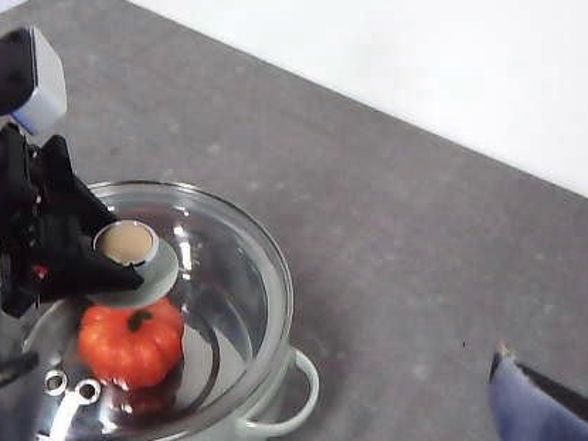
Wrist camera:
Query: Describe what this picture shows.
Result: A black robot gripper holds the knob of a clear lid at a pot with a small orange-red pumpkin, on a grey surface.
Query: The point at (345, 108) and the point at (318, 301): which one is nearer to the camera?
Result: the point at (318, 301)
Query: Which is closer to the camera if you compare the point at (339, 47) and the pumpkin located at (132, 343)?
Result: the pumpkin located at (132, 343)
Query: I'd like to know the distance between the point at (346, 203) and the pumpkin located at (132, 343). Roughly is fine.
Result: 35 centimetres
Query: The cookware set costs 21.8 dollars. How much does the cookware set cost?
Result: The cookware set costs 21.8 dollars.
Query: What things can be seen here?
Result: Pot, clear lid, pumpkin, black gripper, grey surface
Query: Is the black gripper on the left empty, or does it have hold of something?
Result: It has hold of the knob on a clear lid.
